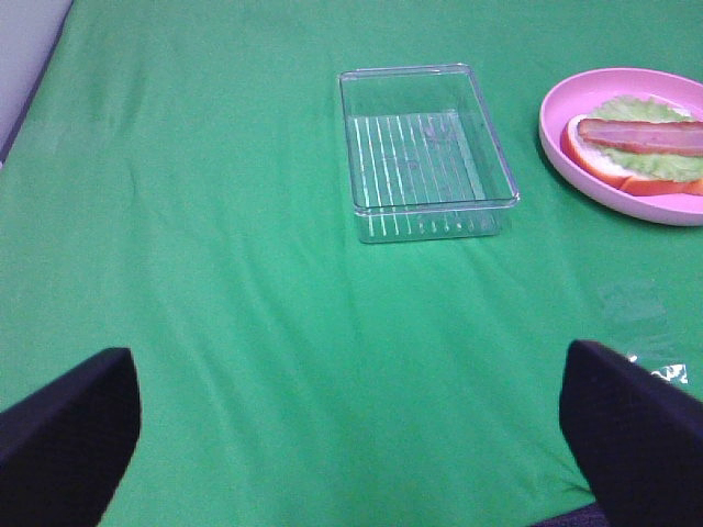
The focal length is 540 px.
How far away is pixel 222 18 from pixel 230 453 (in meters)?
0.555

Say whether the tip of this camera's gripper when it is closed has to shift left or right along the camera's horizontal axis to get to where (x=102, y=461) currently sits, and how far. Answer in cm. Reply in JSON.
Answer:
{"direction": "left", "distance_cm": 4.7}

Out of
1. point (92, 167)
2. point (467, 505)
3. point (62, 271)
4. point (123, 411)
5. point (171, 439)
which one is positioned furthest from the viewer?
point (92, 167)

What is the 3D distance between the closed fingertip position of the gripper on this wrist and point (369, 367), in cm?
27.8

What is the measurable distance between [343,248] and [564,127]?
0.261m

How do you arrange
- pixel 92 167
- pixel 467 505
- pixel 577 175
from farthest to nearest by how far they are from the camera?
pixel 92 167, pixel 577 175, pixel 467 505

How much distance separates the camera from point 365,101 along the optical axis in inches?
22.34

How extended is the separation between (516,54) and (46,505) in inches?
26.26

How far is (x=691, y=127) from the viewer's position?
0.515 m

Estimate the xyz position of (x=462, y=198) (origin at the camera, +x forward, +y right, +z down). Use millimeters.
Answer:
(498, 104, -38)

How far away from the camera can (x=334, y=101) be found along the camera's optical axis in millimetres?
591

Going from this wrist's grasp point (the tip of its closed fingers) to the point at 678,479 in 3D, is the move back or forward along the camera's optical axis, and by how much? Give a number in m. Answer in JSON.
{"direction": "back", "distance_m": 0.037}

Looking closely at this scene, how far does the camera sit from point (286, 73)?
62.5 cm

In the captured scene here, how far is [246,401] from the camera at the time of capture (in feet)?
1.233

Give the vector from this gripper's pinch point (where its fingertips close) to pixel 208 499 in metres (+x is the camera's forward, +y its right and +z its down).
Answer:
(0.216, -0.087, 0.128)

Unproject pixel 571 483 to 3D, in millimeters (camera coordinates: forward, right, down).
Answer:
(344, 139, 153)

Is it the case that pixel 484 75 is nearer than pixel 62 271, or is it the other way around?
pixel 62 271

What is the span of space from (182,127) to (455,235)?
30.2 centimetres

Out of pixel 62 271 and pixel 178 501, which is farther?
pixel 62 271

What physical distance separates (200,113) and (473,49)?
0.331 metres

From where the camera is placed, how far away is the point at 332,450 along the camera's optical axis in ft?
1.166

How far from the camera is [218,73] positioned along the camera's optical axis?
624 millimetres

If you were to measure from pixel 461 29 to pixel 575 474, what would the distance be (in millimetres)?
533

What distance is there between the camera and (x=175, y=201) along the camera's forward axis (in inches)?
19.53

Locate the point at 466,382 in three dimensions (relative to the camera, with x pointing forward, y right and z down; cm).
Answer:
(38.5, 8.3, 10.1)

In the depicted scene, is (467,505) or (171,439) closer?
(467,505)

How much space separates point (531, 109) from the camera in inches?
22.87
